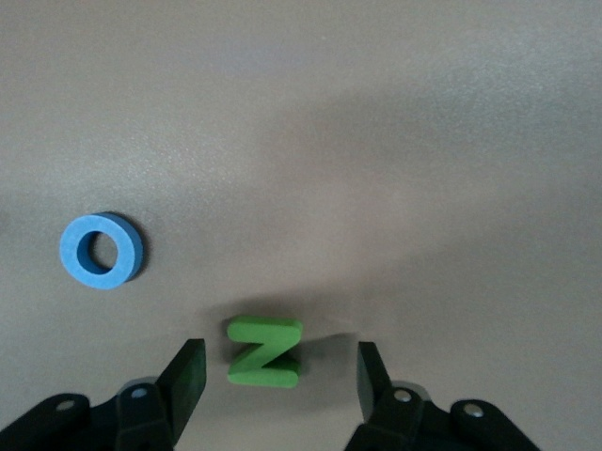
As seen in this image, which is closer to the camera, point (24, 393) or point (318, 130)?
point (318, 130)

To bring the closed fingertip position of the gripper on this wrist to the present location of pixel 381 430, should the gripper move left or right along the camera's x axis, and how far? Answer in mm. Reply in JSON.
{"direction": "right", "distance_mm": 29}

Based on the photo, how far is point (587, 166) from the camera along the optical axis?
0.464ft

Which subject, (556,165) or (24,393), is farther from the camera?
(24,393)

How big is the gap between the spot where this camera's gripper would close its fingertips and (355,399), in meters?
0.037

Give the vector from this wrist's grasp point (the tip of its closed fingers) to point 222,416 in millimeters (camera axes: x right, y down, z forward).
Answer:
(-28, 26, 6)

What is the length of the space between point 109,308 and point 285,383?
85 millimetres

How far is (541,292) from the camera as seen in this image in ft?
0.498

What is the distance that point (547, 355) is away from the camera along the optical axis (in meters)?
0.157

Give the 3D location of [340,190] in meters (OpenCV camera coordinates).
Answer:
(0.015, -0.016, 0.147)

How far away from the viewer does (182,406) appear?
0.127m

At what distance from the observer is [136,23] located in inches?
5.45

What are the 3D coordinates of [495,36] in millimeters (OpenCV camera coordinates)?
(71, -72, 134)

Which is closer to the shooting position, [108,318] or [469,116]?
[469,116]

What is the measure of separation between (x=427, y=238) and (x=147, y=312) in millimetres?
125

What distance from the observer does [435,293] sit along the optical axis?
154mm

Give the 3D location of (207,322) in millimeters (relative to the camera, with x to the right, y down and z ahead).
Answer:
(-43, 41, 161)

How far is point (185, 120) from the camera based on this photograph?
0.145 m

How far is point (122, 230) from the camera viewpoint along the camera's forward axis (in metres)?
0.147

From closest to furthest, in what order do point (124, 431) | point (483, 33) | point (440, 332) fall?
point (124, 431)
point (483, 33)
point (440, 332)

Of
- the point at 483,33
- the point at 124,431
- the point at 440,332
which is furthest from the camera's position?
the point at 440,332

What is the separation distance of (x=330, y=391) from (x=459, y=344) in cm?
6.1

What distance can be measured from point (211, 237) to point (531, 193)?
0.431ft

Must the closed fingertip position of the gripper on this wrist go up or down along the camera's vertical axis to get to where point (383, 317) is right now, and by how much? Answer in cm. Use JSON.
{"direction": "up", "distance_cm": 2.4}

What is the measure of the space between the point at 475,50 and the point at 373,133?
1.88 inches

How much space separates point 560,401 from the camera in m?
0.161

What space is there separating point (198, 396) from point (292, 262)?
0.220 ft
